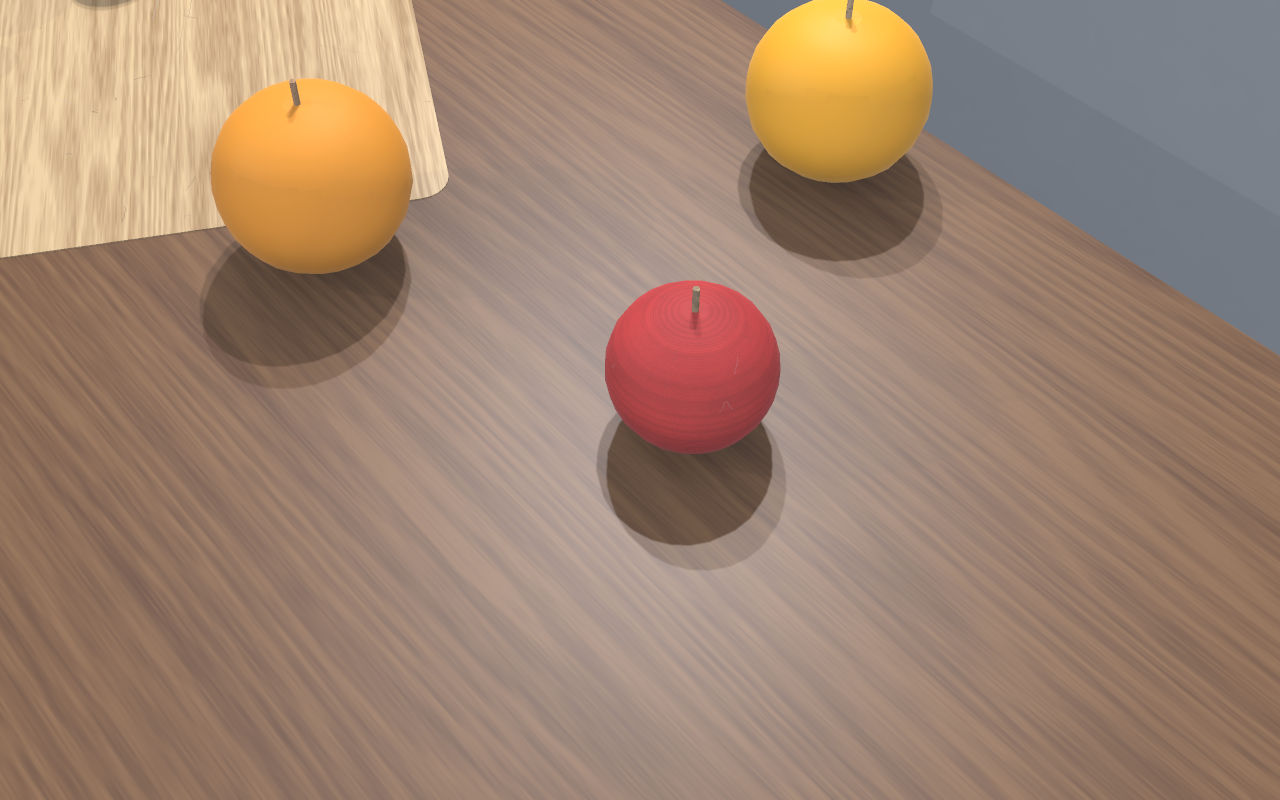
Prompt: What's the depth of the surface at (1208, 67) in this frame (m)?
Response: 0.876 m

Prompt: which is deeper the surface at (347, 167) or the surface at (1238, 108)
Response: The surface at (1238, 108)

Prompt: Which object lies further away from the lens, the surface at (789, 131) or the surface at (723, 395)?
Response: The surface at (789, 131)

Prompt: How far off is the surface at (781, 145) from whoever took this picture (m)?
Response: 0.579 m

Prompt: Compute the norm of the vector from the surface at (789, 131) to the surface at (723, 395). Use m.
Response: 0.148 m

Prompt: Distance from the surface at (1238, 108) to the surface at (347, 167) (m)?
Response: 0.599 m

